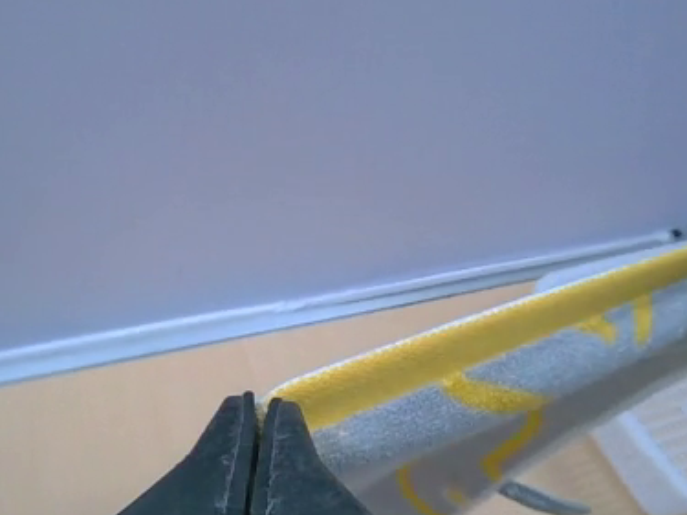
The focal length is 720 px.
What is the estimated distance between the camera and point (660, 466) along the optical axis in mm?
613

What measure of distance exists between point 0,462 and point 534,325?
1.885ft

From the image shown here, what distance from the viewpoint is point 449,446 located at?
185mm

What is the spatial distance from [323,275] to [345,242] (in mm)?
49

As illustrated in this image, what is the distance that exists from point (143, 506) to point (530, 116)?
70.1 centimetres

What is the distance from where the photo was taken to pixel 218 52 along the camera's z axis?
56.5 cm

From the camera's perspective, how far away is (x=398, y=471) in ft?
0.583

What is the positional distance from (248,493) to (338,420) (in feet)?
0.224

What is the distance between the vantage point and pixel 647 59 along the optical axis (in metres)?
0.736

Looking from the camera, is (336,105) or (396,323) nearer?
(336,105)

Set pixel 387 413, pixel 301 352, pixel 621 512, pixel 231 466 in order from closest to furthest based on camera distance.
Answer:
pixel 231 466, pixel 387 413, pixel 621 512, pixel 301 352

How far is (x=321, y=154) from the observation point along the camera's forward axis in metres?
0.670

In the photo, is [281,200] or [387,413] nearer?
[387,413]

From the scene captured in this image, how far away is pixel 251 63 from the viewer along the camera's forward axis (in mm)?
582

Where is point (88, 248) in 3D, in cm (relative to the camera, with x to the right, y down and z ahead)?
(-23.4, -0.8, 64.5)

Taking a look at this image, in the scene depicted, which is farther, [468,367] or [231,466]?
[468,367]

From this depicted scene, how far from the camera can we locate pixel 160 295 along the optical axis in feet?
2.354

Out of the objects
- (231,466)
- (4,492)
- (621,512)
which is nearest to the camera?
(231,466)

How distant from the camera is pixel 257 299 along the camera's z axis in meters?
0.775

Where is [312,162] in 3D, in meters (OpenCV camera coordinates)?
(-0.030, -0.086, 0.673)

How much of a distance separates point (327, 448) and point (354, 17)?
1.609 feet

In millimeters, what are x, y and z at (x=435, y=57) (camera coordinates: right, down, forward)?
(77, -170, 643)

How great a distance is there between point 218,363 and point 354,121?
0.922 feet
